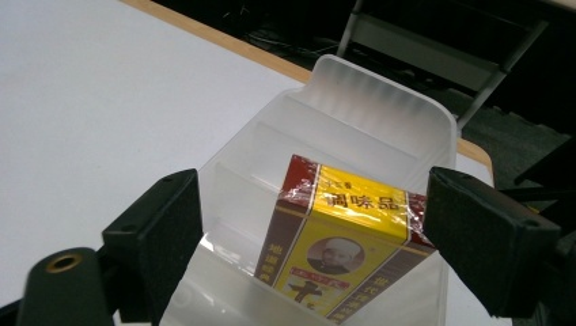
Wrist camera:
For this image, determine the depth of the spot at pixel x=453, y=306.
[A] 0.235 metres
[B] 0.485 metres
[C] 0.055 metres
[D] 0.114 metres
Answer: [A] 0.235 metres
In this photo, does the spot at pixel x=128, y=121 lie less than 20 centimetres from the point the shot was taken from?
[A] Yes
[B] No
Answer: [B] No
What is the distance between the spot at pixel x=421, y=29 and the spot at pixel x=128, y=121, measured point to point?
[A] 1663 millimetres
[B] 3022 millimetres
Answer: [A] 1663 millimetres
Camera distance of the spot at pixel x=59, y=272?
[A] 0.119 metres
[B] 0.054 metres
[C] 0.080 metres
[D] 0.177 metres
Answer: [B] 0.054 metres
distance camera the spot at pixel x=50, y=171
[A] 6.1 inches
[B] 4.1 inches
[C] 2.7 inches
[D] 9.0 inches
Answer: [D] 9.0 inches
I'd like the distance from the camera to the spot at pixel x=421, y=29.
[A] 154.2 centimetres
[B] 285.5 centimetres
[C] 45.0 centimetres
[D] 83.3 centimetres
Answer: [A] 154.2 centimetres
